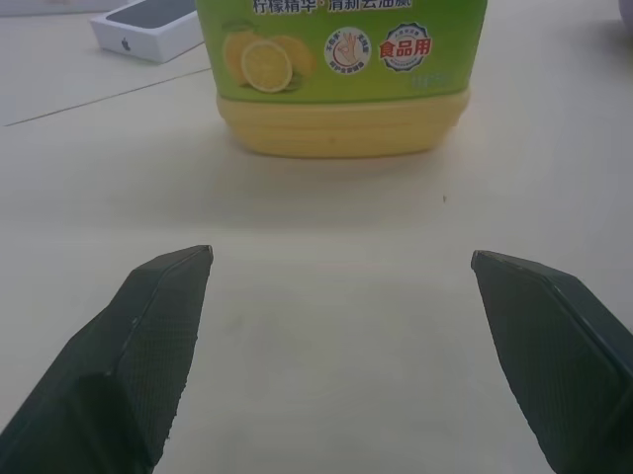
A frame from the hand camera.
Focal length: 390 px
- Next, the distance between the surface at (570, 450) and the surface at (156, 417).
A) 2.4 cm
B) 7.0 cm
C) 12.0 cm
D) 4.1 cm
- B) 7.0 cm
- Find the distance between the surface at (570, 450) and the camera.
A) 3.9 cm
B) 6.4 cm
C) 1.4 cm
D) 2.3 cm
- B) 6.4 cm
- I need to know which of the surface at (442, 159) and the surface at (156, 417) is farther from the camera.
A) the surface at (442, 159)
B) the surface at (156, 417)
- A) the surface at (442, 159)
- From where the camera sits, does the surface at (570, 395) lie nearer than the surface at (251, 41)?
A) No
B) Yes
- B) Yes
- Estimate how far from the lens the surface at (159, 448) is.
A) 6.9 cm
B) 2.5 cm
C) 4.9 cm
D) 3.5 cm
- A) 6.9 cm
